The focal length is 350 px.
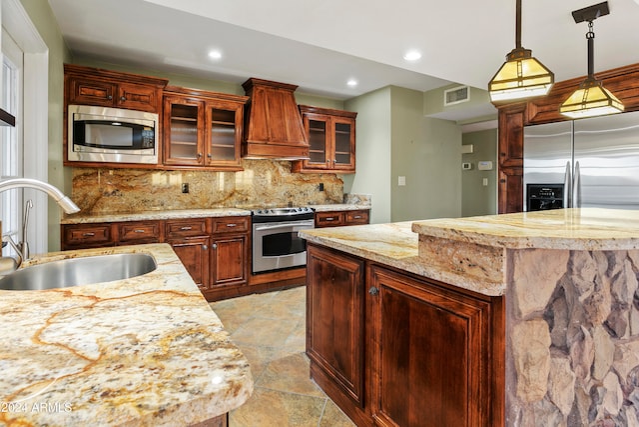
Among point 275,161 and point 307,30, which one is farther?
point 275,161

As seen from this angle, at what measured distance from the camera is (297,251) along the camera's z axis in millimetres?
4168

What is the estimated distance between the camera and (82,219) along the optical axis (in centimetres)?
306

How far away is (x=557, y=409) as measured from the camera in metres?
1.21

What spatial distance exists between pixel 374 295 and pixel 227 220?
2.49 meters

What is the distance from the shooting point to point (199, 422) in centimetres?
52

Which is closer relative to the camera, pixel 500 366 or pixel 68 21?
pixel 500 366

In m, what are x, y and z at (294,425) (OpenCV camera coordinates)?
(-0.13, 1.11, 1.82)

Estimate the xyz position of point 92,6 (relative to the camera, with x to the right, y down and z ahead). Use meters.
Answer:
(-1.71, -1.55, 2.60)

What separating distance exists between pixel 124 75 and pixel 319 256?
283 centimetres

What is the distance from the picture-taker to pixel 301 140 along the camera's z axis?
14.4ft

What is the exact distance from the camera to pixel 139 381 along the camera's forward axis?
0.57 meters

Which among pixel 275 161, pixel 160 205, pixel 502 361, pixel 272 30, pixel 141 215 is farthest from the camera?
pixel 275 161

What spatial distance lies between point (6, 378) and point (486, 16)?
2.83 meters

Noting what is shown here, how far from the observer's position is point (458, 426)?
124 centimetres

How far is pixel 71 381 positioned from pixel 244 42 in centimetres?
325

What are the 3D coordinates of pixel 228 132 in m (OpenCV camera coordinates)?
(-1.09, -0.96, 4.11)

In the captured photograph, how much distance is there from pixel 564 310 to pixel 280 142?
11.5 ft

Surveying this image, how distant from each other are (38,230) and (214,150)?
78.1 inches

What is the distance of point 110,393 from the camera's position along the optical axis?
1.77ft

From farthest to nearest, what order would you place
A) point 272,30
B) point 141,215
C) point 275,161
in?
point 275,161 → point 141,215 → point 272,30

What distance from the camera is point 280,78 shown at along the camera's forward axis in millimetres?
4238

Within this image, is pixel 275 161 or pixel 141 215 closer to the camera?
pixel 141 215
